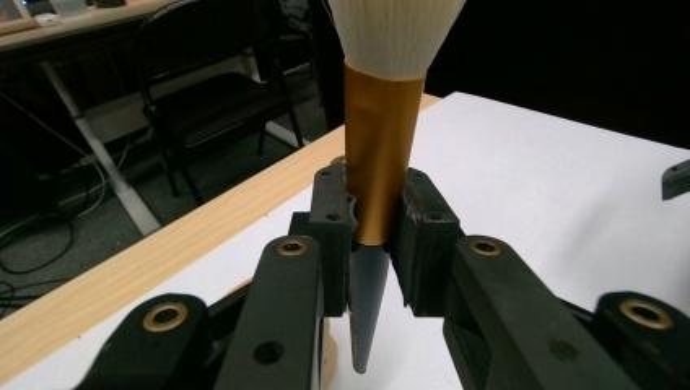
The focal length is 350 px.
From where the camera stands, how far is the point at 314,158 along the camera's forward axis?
51.7 centimetres

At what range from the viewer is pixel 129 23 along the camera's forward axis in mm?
824

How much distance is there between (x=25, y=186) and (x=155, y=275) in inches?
55.67

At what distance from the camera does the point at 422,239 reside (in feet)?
0.26

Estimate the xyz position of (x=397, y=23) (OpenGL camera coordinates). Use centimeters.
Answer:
(1.0, 3.2, -6.5)

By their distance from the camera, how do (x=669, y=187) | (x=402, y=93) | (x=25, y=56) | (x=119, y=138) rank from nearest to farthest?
1. (x=402, y=93)
2. (x=669, y=187)
3. (x=25, y=56)
4. (x=119, y=138)

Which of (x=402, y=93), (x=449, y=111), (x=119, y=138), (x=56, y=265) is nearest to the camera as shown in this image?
(x=402, y=93)

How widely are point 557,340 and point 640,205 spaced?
1.372 feet

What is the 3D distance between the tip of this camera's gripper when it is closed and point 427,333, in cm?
20.5

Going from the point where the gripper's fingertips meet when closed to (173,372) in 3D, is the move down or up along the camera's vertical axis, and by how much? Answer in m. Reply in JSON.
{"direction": "down", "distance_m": 0.022}

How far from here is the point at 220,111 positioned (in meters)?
1.12

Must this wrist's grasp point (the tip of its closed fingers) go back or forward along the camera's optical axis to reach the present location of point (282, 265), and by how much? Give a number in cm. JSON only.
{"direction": "back", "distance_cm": 4.5}

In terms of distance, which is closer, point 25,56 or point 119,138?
point 25,56

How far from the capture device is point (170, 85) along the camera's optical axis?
4.695ft

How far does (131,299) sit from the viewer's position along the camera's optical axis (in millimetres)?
348

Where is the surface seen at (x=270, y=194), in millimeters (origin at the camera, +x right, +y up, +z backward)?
(-97, 1, -462)

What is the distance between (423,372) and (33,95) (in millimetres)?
1692

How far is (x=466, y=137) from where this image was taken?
0.49 meters

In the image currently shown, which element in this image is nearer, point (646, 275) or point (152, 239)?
point (646, 275)

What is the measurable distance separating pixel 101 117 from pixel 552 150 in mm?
1518

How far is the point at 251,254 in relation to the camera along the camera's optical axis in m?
0.36

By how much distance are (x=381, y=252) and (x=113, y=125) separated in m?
1.59

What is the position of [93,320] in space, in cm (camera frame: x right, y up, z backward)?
(-24.0, -12.0, -33.4)

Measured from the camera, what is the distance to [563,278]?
0.30 metres

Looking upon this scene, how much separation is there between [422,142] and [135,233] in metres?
1.27

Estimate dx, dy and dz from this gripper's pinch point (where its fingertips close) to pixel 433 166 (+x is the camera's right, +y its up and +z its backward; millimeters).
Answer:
(101, 38, -331)

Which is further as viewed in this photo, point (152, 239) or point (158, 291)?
point (152, 239)
